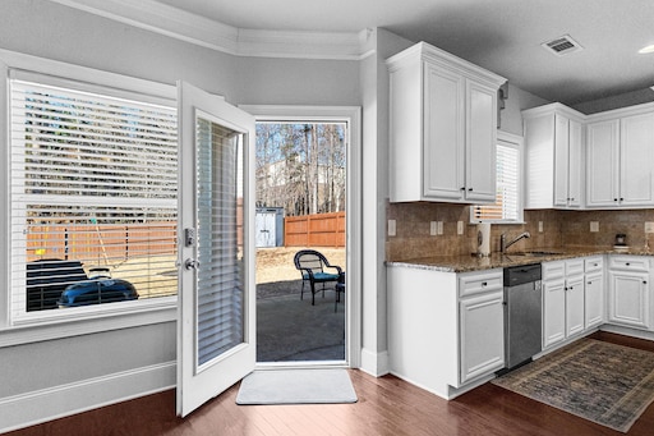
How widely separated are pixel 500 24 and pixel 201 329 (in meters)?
3.21

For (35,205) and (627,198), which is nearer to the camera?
(35,205)

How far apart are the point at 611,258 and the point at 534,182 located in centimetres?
114

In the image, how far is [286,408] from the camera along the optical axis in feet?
8.04

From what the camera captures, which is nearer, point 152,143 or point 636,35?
point 152,143

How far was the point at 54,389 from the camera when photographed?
88.8 inches

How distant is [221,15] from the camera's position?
9.35 feet

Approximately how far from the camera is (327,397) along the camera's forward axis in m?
2.61

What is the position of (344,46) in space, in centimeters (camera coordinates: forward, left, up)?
(319, -13, 141)

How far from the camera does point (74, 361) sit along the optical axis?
92.1 inches

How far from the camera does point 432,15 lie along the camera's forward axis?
2.95 meters

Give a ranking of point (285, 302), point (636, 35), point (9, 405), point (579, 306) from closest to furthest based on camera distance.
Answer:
point (9, 405) → point (636, 35) → point (579, 306) → point (285, 302)

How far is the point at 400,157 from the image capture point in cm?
309

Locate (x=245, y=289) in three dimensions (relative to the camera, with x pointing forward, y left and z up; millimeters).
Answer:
(3015, 656, -575)

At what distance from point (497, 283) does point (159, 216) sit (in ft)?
8.48

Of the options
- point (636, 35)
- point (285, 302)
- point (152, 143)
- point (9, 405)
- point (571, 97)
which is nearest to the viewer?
point (9, 405)

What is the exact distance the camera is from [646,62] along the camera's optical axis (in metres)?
3.86

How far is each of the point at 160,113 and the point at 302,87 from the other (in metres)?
1.14

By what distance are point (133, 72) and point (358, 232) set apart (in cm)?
204

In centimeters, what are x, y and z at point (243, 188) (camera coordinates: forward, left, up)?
(303, 68, 23)

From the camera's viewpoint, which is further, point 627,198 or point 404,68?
point 627,198

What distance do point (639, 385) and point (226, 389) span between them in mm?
3056

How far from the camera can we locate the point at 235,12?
2808 mm
